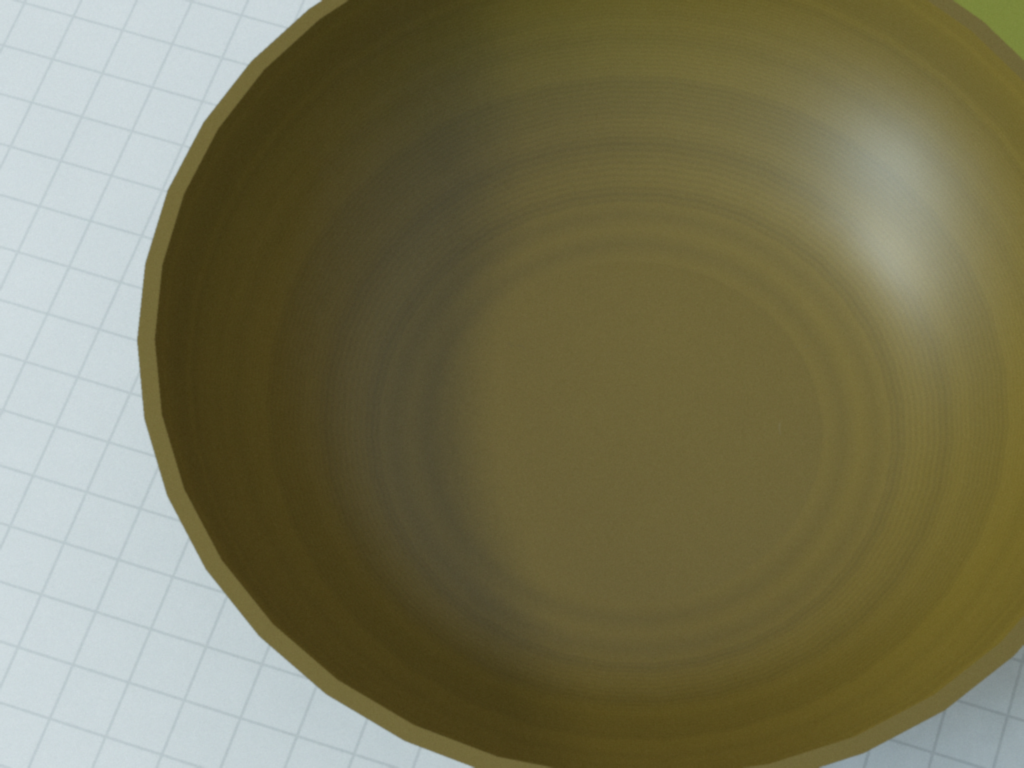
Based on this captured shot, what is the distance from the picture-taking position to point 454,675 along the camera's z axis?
1.554 feet

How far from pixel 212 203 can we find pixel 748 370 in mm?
103

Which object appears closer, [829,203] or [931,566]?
[931,566]

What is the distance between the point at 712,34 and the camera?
0.518m

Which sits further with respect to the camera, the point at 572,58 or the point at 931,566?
the point at 572,58

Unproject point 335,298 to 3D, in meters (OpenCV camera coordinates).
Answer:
(-0.032, -0.016, 0.509)

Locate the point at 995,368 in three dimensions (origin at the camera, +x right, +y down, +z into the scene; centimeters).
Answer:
(8.6, -0.3, 49.5)

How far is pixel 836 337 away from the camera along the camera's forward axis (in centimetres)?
51.4

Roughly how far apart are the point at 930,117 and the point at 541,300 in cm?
7.9

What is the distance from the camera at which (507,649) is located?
0.484 meters

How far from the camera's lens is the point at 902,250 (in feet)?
1.680

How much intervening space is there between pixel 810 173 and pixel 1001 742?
0.112 m

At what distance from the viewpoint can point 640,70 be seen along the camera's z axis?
1.713 feet

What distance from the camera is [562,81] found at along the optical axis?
52.2 cm

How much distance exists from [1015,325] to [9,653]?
188 millimetres

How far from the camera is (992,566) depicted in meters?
0.471

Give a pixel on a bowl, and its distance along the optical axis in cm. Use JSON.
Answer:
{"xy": [607, 370], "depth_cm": 51.3}
